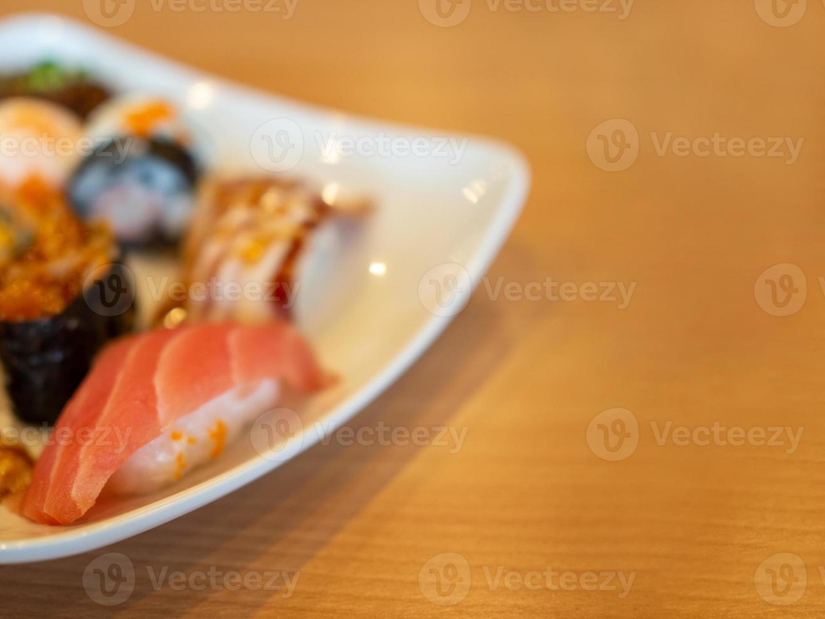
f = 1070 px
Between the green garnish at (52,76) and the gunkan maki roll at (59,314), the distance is 130mm.
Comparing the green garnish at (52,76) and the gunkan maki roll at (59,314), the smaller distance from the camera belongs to the gunkan maki roll.
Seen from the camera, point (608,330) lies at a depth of 272mm.
